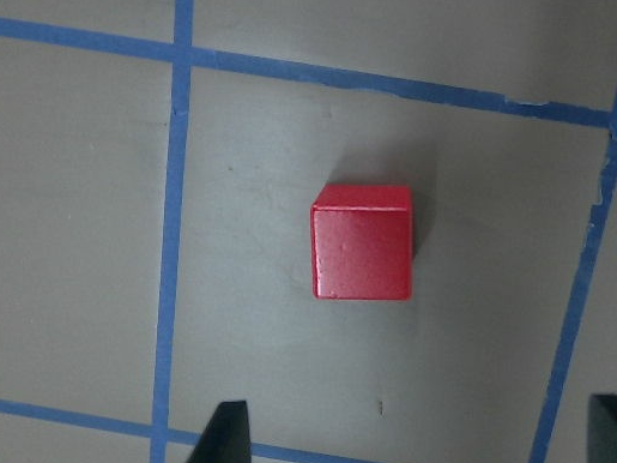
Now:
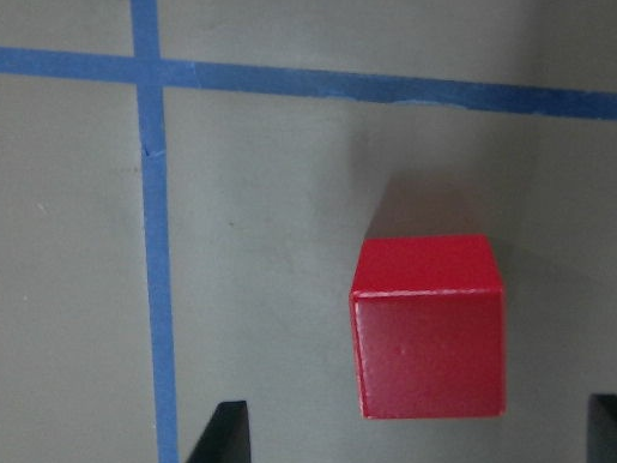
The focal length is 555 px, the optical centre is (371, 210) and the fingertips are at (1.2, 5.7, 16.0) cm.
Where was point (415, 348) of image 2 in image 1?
[353, 247]
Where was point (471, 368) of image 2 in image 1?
[389, 263]
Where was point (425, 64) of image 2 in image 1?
[373, 64]
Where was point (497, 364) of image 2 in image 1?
[406, 261]
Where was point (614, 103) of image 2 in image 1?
[497, 100]
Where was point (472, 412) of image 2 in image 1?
[389, 295]
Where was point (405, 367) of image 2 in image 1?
[345, 260]
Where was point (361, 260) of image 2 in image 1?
[321, 193]
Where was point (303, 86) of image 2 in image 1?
[289, 73]
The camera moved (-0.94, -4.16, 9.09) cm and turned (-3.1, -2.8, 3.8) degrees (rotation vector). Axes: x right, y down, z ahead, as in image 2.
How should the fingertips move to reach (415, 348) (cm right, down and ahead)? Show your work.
Match in image 1: (353, 247)
Lens distortion: small
With the camera's turn undone = (353, 247) rotated by (3.1, 2.8, -3.8) degrees = (382, 217)
Shift in y = 217 − 348 = -131 px
Pixels from centre = 217 − 210 = 7 px
Depth = (focal length × move down − pixels from centre × move ahead) ÷ shift = (555 × (-4.16) − 7 × 9.09) ÷ (-131) = (-2308.8 − 63.63) ÷ (-131) = -2372.43 ÷ (-131) = 18.1 cm
Right of the camera = (x − centre x) × depth ÷ focal length = (415 − 371) × 18.1 ÷ 555 = 1.4 cm
Down from the camera = (y − centre y) × depth ÷ focal length = (348 − 210) × 18.1 ÷ 555 = 4.5 cm
From the fingertips = (right, down, depth) − fingertips = (1.4, 4.5, 18.1) − (1.2, 5.7, 16.0) = (0.2, -1.2, 2.1) cm
Would closing now pinch that exact spot? no
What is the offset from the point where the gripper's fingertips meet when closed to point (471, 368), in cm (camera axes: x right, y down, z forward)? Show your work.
Match in image 1: (389, 263)
Lens distortion: small
With the camera's turn undone = (389, 263) rotated by (3.1, 2.8, -3.8) degrees = (419, 231)
Shift in y = 231 − 368 = -137 px
Pixels from centre = 231 − 210 = 21 px
Depth = (focal length × move down − pixels from centre × move ahead) ÷ shift = (555 × (-4.16) − 21 × 9.09) ÷ (-137) = (-2308.8 − 190.89) ÷ (-137) = -2499.69 ÷ (-137) = 18.2 cm
Right of the camera = (x − centre x) × depth ÷ focal length = (471 − 371) × 18.2 ÷ 555 = 3.3 cm
Down from the camera = (y − centre y) × depth ÷ focal length = (368 − 210) × 18.2 ÷ 555 = 5.2 cm
From the fingertips = (right, down, depth) − fingertips = (3.3, 5.2, 18.2) − (1.2, 5.7, 16.0) = (2.1, -0.5, 2.2) cm
Would closing now pinch that exact spot? no
